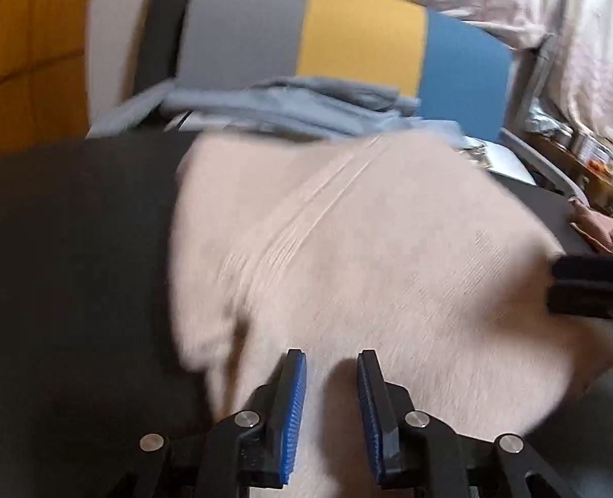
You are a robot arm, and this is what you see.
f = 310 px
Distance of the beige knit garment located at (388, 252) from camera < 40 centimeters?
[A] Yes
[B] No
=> [A]
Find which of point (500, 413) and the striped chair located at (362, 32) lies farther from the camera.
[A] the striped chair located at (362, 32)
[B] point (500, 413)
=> [A]
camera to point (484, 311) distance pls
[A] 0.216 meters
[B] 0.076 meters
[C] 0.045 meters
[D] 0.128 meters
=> [D]
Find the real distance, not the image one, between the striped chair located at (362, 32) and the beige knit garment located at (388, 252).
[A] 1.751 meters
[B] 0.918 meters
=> [B]
